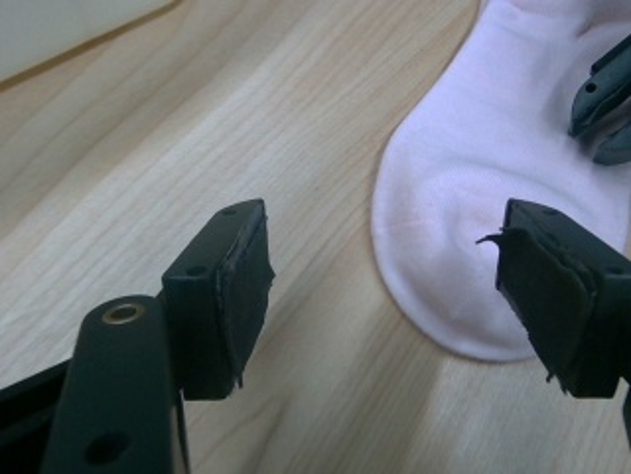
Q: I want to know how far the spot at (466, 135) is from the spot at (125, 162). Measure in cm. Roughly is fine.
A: Approximately 11cm.
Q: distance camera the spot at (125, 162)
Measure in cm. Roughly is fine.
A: The camera is 13cm from the spot at (125, 162).
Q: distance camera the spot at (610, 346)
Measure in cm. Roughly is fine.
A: 6cm.
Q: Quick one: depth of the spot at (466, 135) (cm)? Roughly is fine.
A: Somewhere near 15cm.
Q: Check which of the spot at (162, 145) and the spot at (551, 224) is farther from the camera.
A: That's the spot at (162, 145).
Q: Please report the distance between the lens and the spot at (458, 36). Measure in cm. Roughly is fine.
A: It's 18cm away.
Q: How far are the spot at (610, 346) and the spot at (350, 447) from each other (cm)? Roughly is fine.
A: Approximately 7cm.
